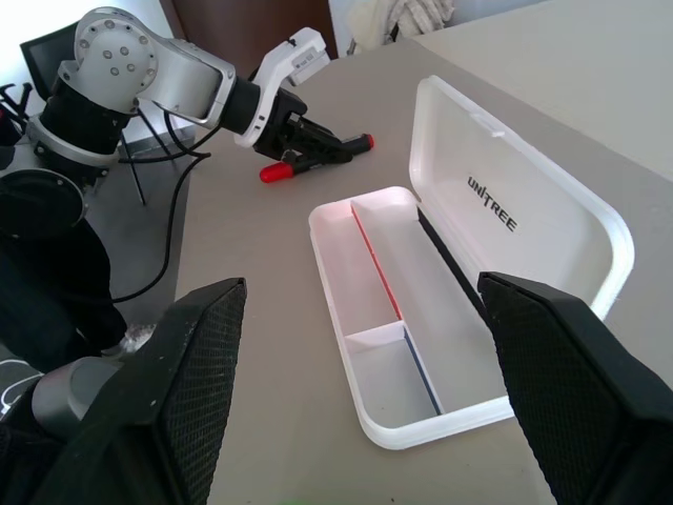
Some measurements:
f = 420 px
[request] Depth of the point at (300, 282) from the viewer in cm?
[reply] 31.2
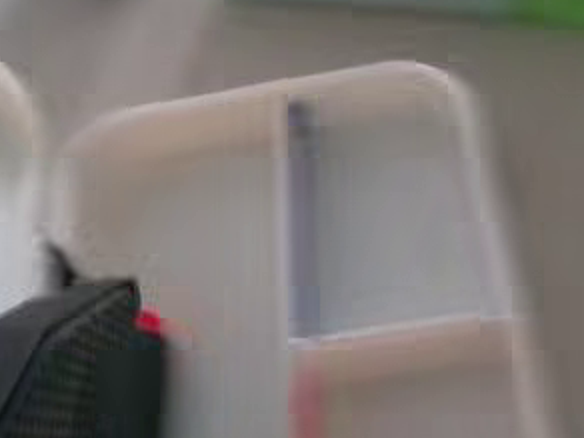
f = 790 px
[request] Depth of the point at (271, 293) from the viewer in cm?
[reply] 16.7
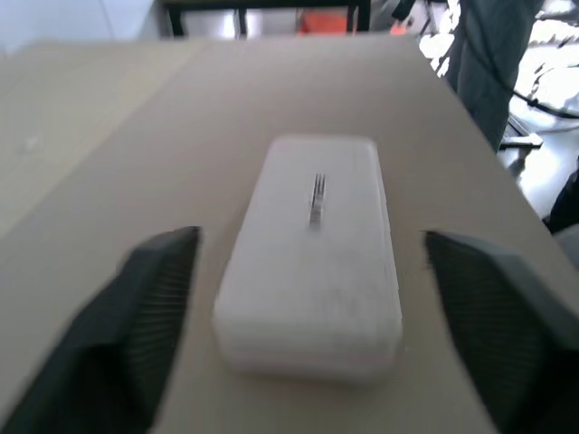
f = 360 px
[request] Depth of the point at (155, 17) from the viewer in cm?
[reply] 95.4
